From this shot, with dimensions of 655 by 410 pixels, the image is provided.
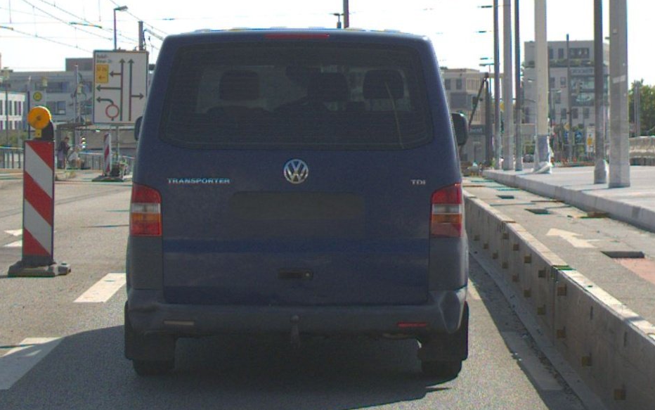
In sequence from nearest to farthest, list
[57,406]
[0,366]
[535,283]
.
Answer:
[57,406] < [0,366] < [535,283]

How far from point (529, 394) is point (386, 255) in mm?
1155

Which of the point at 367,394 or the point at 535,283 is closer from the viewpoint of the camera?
the point at 367,394

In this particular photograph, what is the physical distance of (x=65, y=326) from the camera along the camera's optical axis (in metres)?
16.5

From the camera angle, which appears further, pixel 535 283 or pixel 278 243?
pixel 535 283

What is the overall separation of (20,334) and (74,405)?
382 centimetres

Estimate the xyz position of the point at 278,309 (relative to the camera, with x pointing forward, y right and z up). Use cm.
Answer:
(1235, -25, -53)

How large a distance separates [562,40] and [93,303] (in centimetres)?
4724

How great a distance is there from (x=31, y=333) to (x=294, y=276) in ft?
13.5

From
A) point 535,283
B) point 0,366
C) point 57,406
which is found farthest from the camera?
point 535,283

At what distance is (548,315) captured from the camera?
17.4 meters

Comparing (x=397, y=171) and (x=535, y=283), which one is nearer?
(x=397, y=171)

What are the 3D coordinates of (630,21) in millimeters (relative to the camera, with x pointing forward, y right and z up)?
(43641, 5506, 3306)

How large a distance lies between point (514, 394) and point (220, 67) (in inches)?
91.6

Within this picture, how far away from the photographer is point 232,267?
12.4m

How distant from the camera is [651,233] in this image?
30.2m

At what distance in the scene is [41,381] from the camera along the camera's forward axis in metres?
13.3

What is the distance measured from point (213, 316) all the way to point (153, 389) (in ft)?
2.38

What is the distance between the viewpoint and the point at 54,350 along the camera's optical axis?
14957mm

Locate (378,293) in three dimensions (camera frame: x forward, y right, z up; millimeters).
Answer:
(12340, 260, -451)

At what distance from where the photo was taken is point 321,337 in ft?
40.5

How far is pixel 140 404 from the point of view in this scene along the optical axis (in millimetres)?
12285

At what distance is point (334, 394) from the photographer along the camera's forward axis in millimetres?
12760
